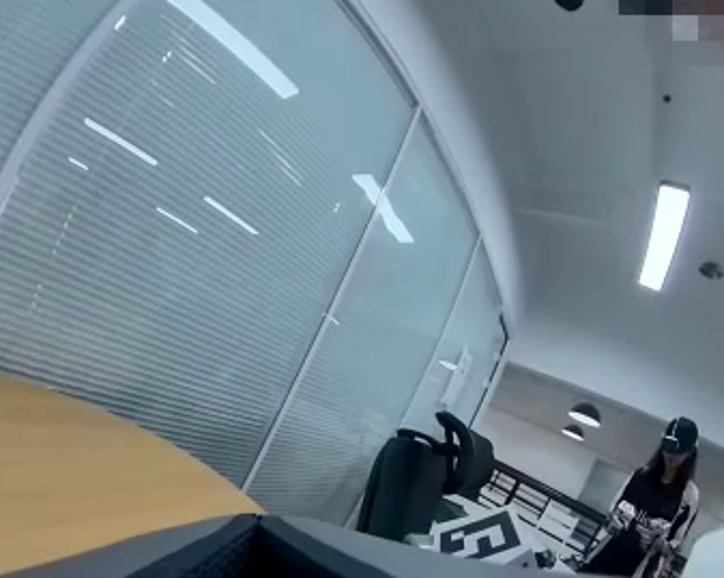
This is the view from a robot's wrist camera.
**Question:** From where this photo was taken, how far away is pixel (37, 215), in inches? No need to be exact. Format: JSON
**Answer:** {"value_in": 20}

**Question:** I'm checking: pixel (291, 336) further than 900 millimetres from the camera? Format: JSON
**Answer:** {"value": true}

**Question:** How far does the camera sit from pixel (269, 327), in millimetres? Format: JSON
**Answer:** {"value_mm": 1118}

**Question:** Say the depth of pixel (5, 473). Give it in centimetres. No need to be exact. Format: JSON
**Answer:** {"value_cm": 22}

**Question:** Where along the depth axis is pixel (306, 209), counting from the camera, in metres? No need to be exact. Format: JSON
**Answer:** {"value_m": 1.17}

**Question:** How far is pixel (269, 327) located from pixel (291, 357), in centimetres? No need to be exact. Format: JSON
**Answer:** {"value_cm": 18}

